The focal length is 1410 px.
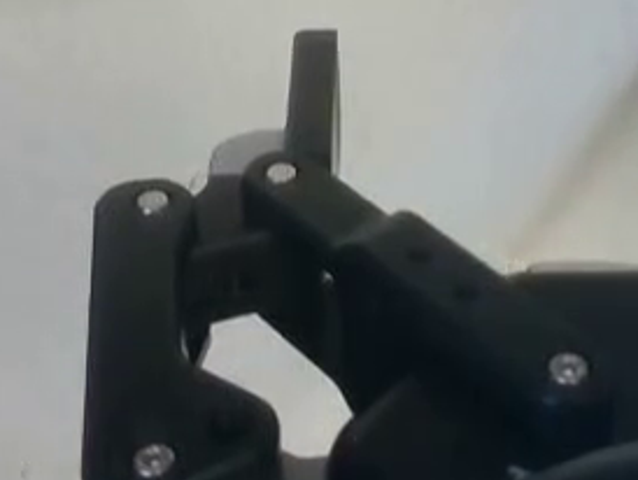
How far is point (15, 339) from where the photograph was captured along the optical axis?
0.693 meters

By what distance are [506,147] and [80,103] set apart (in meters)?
0.183

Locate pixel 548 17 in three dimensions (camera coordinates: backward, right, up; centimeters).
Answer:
(-57.4, 9.3, 9.1)

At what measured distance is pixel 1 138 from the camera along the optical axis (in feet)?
2.035

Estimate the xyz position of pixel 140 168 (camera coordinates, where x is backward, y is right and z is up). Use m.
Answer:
(-0.630, -0.078, 0.031)

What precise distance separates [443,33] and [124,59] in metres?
0.133

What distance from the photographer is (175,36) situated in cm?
58.8

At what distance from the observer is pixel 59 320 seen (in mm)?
686

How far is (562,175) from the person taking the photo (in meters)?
0.612

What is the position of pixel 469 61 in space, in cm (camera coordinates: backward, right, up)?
(-59.1, 6.3, 7.5)

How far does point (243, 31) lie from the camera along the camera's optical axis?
0.587 meters

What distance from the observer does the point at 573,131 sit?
1.957ft

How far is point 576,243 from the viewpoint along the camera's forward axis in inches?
25.78

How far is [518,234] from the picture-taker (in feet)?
2.094
